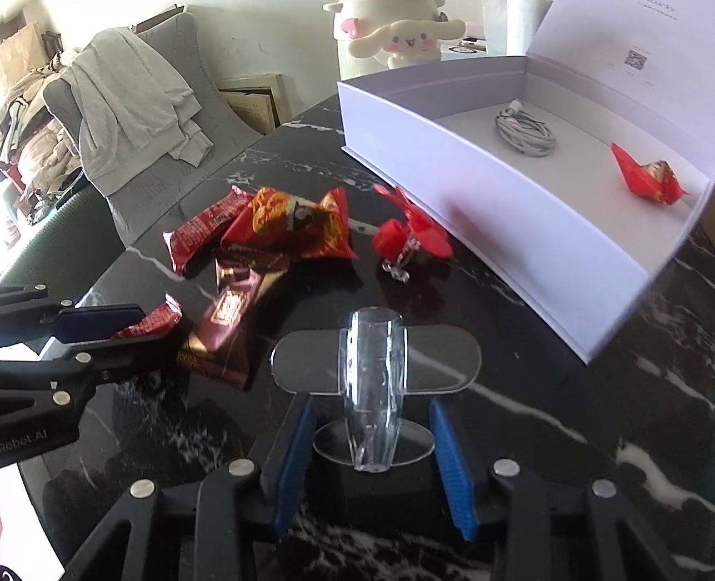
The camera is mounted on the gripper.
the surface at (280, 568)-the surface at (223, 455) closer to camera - The surface at (280, 568).
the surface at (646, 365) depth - 12.0 cm.
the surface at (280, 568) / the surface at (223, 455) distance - 5.3 cm.
